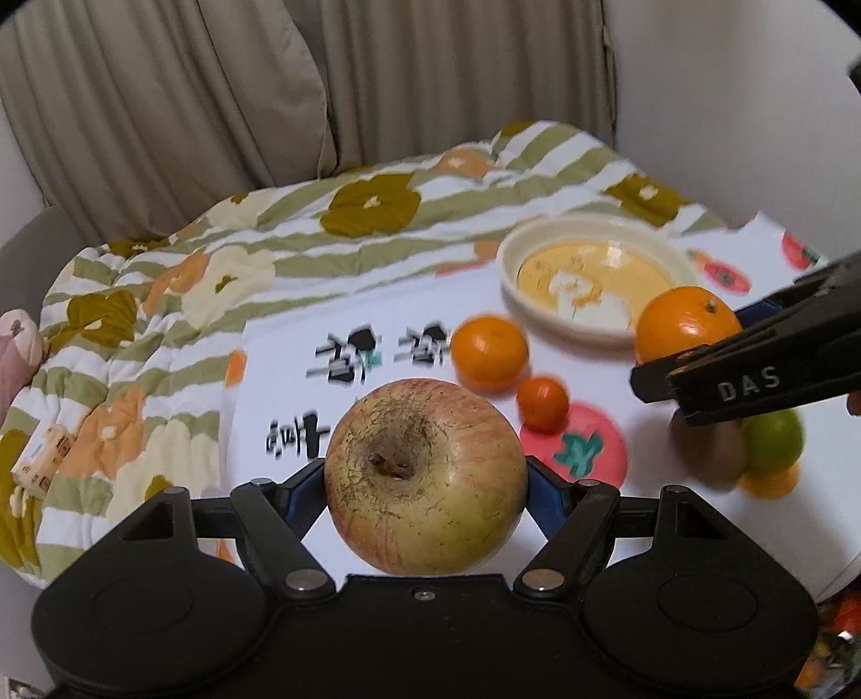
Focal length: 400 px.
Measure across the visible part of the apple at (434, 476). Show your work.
True size ~ 6.4 cm
Opposite edges: (325, 483), (526, 471)
Apparent size = sqrt((526 - 325)**2 + (483 - 471)**2) = 201 px
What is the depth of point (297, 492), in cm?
11.0
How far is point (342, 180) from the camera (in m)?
1.013
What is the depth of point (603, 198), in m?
0.797
